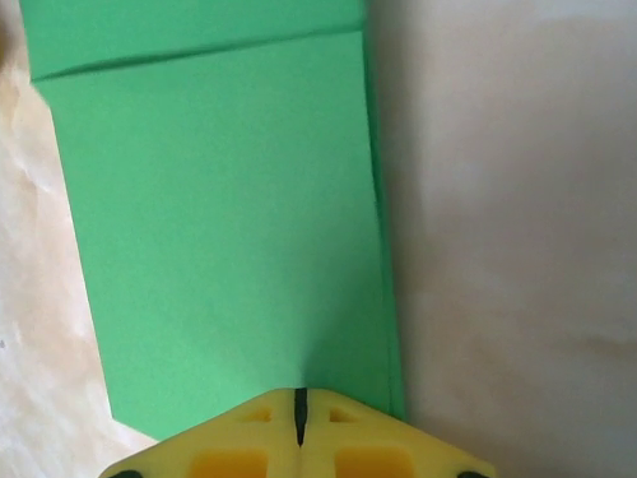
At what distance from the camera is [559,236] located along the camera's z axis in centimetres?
6.4

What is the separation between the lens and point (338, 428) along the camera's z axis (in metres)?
0.08

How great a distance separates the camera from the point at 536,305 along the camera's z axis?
6.8 cm

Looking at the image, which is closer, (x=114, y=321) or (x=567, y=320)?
(x=567, y=320)

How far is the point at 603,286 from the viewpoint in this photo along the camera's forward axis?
0.207 ft

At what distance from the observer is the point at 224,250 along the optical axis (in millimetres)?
96

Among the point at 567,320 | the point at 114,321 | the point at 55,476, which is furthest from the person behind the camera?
the point at 55,476

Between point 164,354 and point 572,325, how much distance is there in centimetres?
8.7

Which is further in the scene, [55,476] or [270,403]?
[55,476]

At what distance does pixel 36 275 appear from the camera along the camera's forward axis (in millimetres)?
149

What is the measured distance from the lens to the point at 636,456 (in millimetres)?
66

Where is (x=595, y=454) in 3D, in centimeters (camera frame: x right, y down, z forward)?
(3.7, 2.9, 6.9)

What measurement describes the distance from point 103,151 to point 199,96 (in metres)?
0.04

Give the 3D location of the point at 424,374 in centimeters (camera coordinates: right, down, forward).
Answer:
(1.7, 2.1, 8.1)

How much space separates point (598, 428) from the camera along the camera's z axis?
0.07 meters

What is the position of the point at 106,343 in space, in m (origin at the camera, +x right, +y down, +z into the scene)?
(-0.057, 0.028, 0.132)

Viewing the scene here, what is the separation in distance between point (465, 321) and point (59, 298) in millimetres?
120

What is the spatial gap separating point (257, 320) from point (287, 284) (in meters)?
0.01

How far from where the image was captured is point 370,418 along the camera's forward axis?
7.9 cm

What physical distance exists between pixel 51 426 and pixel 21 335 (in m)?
0.03

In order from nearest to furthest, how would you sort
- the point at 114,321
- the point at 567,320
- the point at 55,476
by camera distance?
the point at 567,320, the point at 114,321, the point at 55,476

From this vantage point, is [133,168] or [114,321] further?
[114,321]

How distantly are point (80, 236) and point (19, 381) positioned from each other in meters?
0.09
